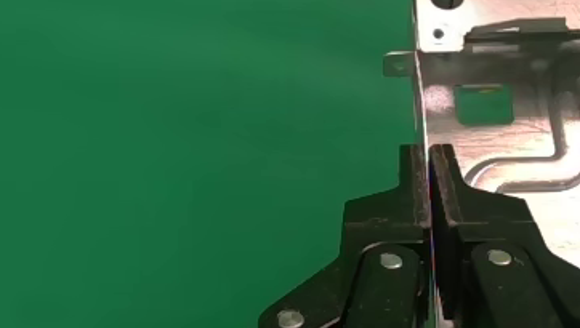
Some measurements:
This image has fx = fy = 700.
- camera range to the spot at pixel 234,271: 260 mm
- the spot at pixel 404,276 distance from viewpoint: 109 mm
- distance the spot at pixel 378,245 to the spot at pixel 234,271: 149 mm
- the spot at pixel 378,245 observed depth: 118 mm
